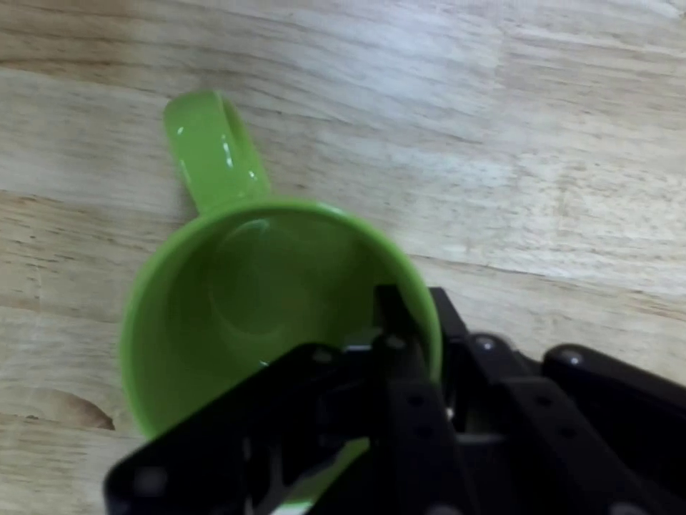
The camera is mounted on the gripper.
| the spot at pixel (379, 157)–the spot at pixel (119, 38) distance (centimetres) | 11.9 |
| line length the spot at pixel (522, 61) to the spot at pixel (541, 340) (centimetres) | 12.2 |
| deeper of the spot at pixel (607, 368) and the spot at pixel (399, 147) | spot at pixel (399, 147) |
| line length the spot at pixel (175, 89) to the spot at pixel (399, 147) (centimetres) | 9.8 |
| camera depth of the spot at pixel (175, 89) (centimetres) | 21.8 |
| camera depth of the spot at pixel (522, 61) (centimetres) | 22.3 |
